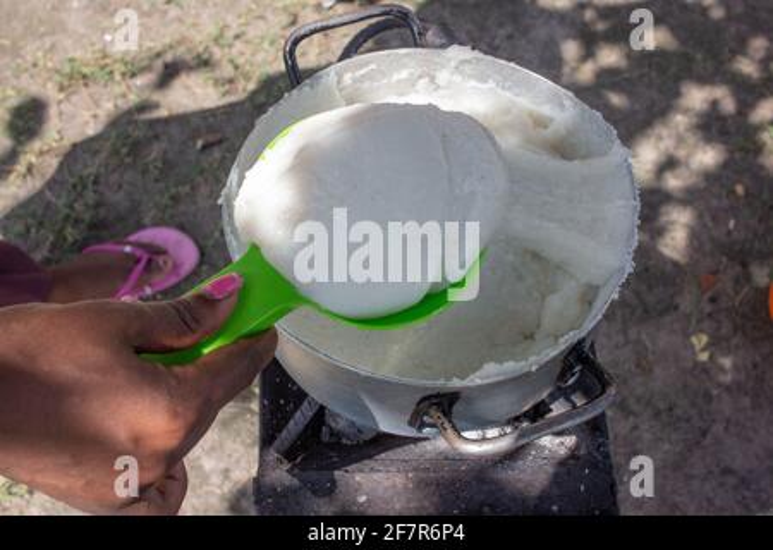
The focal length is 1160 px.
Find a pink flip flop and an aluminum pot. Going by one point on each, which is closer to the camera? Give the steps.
Pink flip flop: at (145, 258), depth ≈ 130.6 cm
Aluminum pot: at (390, 391), depth ≈ 77.1 cm
Compare the depths: 77.1 < 130.6
Closer: aluminum pot
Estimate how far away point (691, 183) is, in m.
1.345
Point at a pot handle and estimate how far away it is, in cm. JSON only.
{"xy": [521, 427], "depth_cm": 81.5}
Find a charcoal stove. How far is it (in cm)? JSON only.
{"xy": [430, 466], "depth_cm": 101.5}
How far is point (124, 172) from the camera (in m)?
1.375
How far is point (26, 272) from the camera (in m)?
1.189
